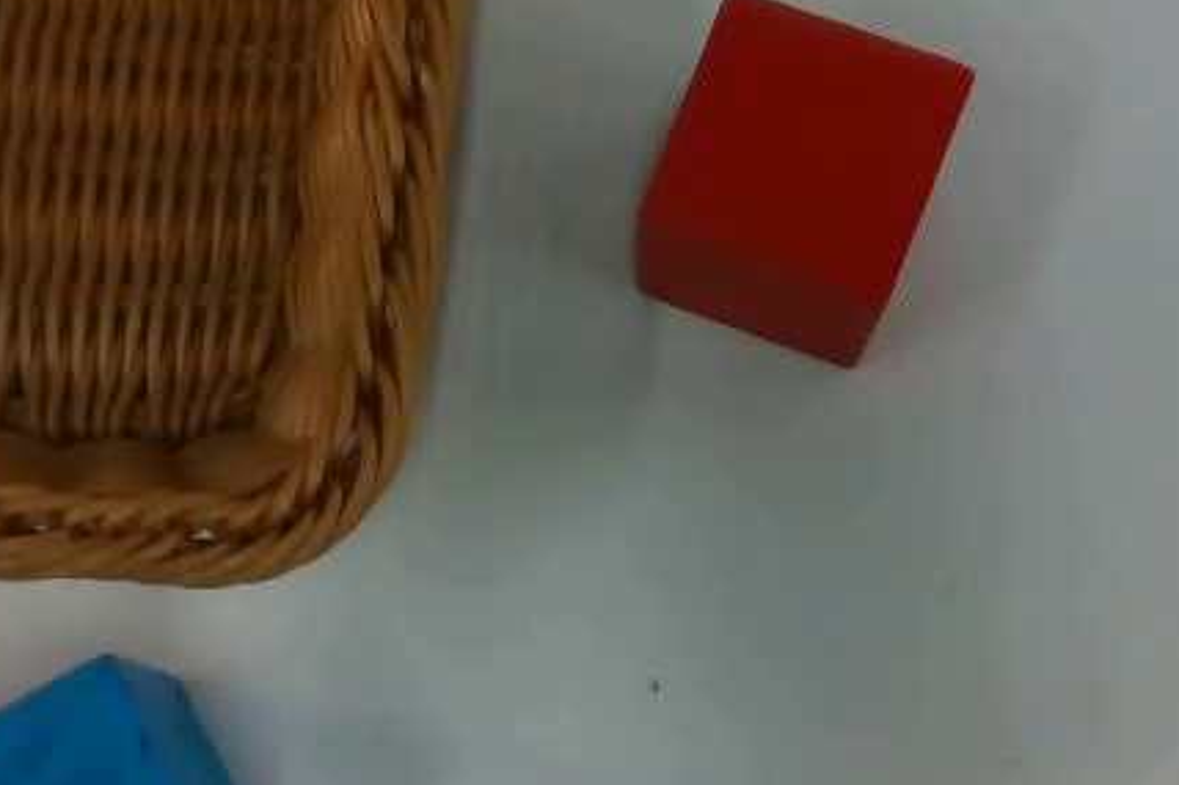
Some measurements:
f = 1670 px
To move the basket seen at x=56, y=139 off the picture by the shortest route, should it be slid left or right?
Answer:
left
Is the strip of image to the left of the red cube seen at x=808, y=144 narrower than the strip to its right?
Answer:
no
